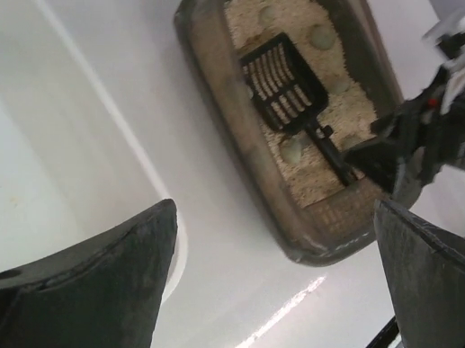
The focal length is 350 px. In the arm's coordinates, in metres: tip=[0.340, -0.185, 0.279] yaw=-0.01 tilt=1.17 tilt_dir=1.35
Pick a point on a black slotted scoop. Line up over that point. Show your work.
Black slotted scoop: at (290, 96)
Going straight down, the gripper lands at: (168, 235)
Error right in the picture ≈ 0.140 m
Error up in the picture ≈ 0.180 m
Picture right, in the arm's axes = (cos(yaw), sin(yaw)) = (cos(-0.01), sin(-0.01)) = (1.000, -0.010)
Picture up, in the arm's axes = (-sin(yaw), cos(yaw)) = (0.010, 1.000)
Move = error right × picture right + error up × picture up = 0.140 × (1.000, -0.010) + 0.180 × (0.010, 1.000) = (0.142, 0.179) m
New position = tip + move = (0.340, -0.185) + (0.142, 0.179) = (0.482, -0.006) m
Distance to move = √(0.142² + 0.179²) = 0.228 m
Lined up before the move (within 0.02 m)? 0.228 ≥ 0.02, so no
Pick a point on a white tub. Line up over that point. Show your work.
White tub: at (72, 173)
Going straight down, the gripper lands at: (168, 235)
Error right in the picture ≈ -0.099 m
Error up in the picture ≈ 0.059 m
Picture right, in the arm's axes = (cos(yaw), sin(yaw)) = (cos(-0.01), sin(-0.01)) = (1.000, -0.010)
Picture up, in the arm's axes = (-sin(yaw), cos(yaw)) = (0.010, 1.000)
Move = error right × picture right + error up × picture up = -0.099 × (1.000, -0.010) + 0.059 × (0.010, 1.000) = (-0.098, 0.060) m
New position = tip + move = (0.340, -0.185) + (-0.098, 0.060) = (0.242, -0.125) m
Distance to move = √((-0.098)² + 0.060²) = 0.115 m
Lined up before the move (within 0.02 m)? 0.115 ≥ 0.02, so no
